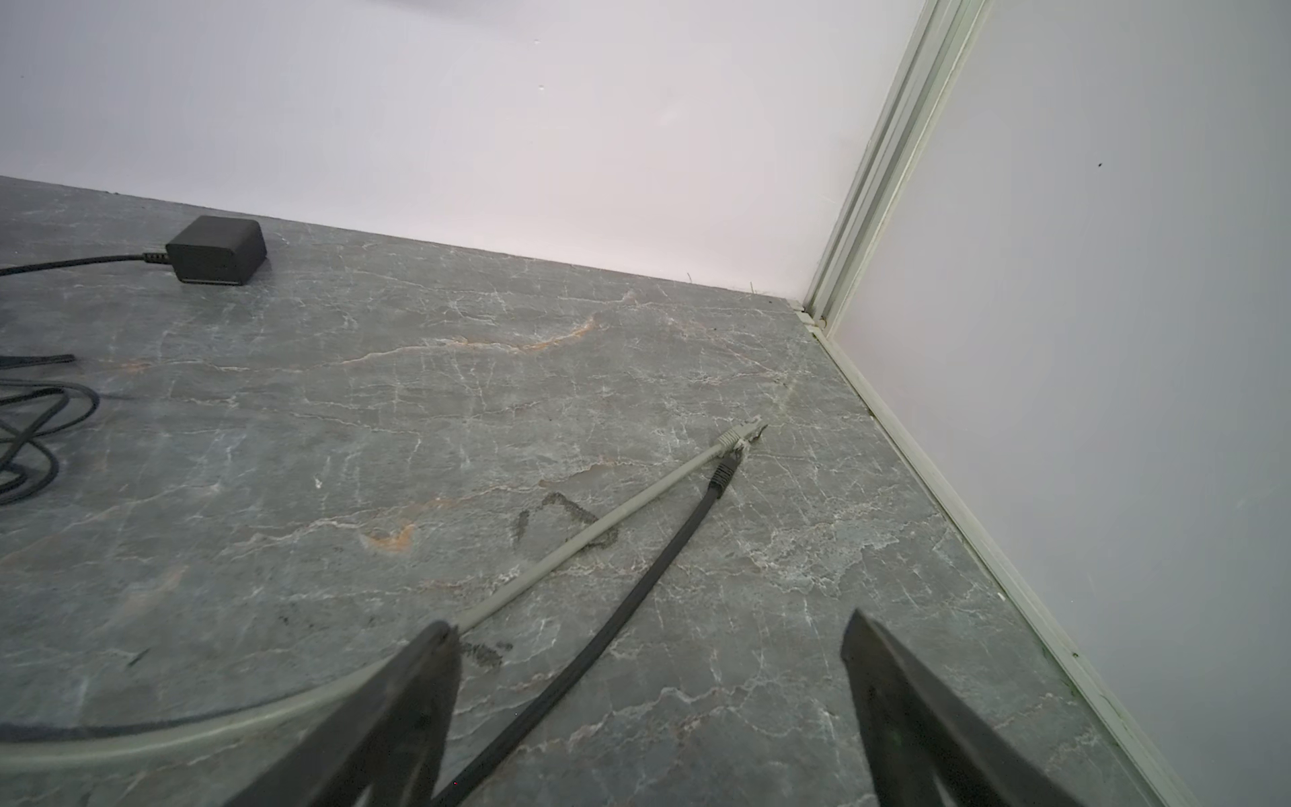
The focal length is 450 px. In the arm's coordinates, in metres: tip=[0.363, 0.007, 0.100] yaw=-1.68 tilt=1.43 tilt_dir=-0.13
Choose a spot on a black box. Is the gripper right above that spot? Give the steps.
Black box: at (217, 250)
Spot straight below the gripper: (599, 799)
Gap right in the image: about -0.273 m
Gap up in the image: about 0.243 m
Image right, in the arm's axes = (cos(yaw), sin(yaw)) = (cos(-1.68), sin(-1.68)) = (-0.109, -0.994)
Image up, in the arm's axes = (-sin(yaw), cos(yaw)) = (0.994, -0.109)
Move = gap right * image right + gap up * image up = -0.273 * (-0.109, -0.994) + 0.243 * (0.994, -0.109) = (0.271, 0.245) m
Goal = tip + move = (0.363, 0.007) + (0.271, 0.245) = (0.634, 0.252) m
Length of the move = sqrt(0.271^2 + 0.245^2) = 0.365 m
Lined up (within 0.02 m)? 0.365 >= 0.02, so no
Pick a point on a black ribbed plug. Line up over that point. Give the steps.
Black ribbed plug: at (733, 458)
Spot straight below the gripper: (599, 799)
Gap right in the image: about 0.065 m
Gap up in the image: about 0.147 m
Image right, in the arm's axes = (cos(yaw), sin(yaw)) = (cos(-1.68), sin(-1.68)) = (-0.109, -0.994)
Image up, in the arm's axes = (-sin(yaw), cos(yaw)) = (0.994, -0.109)
Move = gap right * image right + gap up * image up = 0.065 * (-0.109, -0.994) + 0.147 * (0.994, -0.109) = (0.139, -0.081) m
Goal = tip + move = (0.363, 0.007) + (0.139, -0.081) = (0.502, -0.074) m
Length of the move = sqrt(0.139^2 + (-0.081)^2) = 0.161 m
Lined up to begin with (within 0.02 m)? 0.161 >= 0.02, so no
